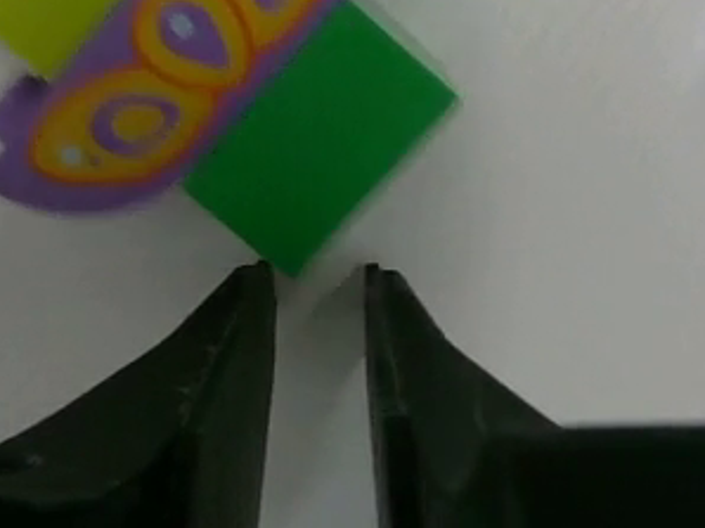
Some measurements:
Tell me how far into the scene the green brick seen at (353, 102) sits, measured from the camera. Answer in centimetres. Tell me briefly.
Close to 11.1 cm.
I'd like to know the width of the green brick seen at (353, 102). Answer in centimetres. Tell me briefly.
I'd put it at 1.8 cm.
Work out how long the green brick seen at (353, 102) is. Answer in centimetres. Tell me briefly.
Probably 3.1 cm.
